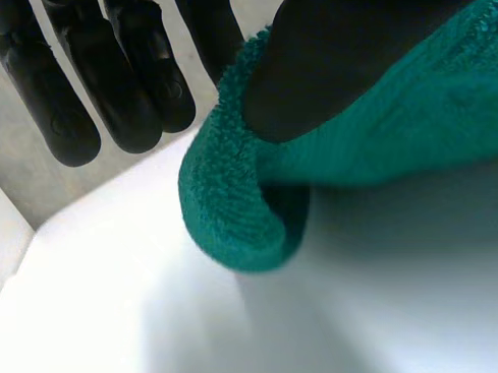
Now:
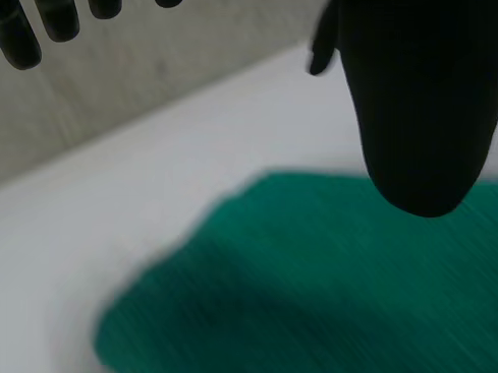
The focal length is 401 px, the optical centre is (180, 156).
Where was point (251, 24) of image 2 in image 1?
out of view
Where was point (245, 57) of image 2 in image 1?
out of view
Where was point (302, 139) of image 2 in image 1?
out of view
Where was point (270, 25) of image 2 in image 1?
out of view
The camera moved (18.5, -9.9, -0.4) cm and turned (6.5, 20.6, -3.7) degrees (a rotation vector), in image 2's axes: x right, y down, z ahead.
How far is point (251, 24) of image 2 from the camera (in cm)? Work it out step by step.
In image 1: out of view, so can't triangulate
Depth by eye ≈ 83.0 cm
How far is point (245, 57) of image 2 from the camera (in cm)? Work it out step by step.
In image 1: out of view, so can't triangulate
Depth by eye ≈ 83.7 cm
